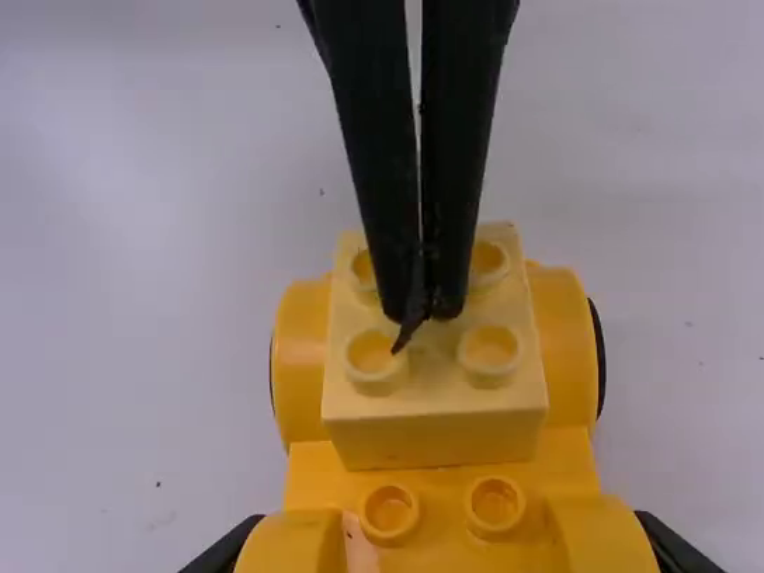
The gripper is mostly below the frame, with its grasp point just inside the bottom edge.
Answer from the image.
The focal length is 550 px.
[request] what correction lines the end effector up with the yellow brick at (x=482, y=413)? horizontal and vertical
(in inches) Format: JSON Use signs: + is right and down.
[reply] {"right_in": 0.1, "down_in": -1.2}
